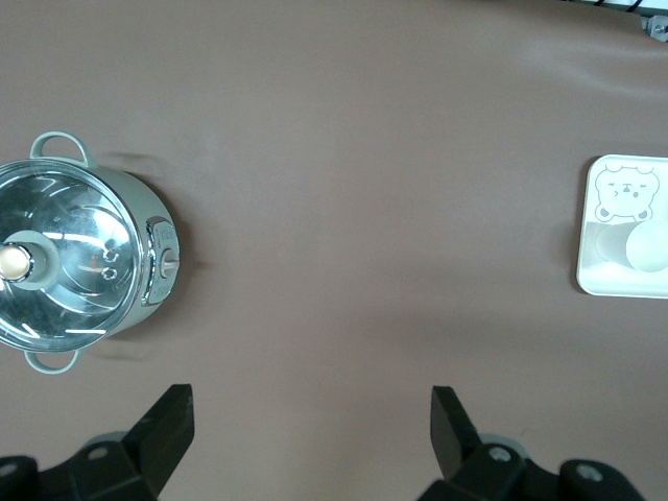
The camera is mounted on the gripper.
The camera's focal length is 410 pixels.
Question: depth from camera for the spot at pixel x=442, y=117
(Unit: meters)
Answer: Approximately 0.621 meters.

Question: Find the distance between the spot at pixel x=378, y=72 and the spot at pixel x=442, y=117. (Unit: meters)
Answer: 0.119 meters

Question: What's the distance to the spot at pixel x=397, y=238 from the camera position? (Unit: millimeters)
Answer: It's roughly 637 millimeters from the lens.

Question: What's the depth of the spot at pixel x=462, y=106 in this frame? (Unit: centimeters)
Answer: It's roughly 62.0 centimeters from the lens.

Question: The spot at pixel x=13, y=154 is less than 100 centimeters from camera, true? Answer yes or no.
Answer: Yes

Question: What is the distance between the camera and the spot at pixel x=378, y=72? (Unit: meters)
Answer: 0.614 meters, roughly.

